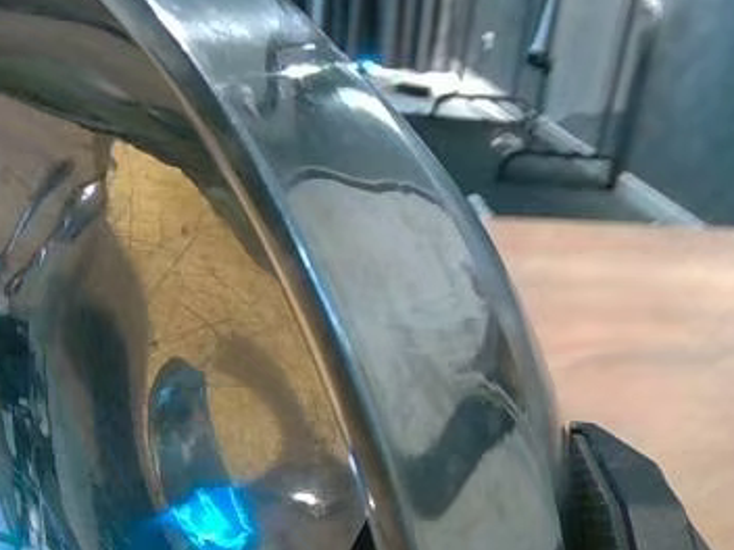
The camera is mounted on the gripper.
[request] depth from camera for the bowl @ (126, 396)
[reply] 15.0 centimetres.
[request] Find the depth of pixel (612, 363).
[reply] 42.4 centimetres.
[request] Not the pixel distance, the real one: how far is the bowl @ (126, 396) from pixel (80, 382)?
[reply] 1.0 centimetres.
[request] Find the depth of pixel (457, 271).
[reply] 7.4 centimetres.
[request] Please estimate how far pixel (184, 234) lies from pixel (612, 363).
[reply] 33.5 centimetres.
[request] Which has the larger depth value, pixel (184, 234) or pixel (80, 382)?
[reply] Pixel (80, 382).
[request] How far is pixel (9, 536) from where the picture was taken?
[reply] 16.3 centimetres.
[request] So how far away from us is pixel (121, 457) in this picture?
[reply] 15.5 centimetres.
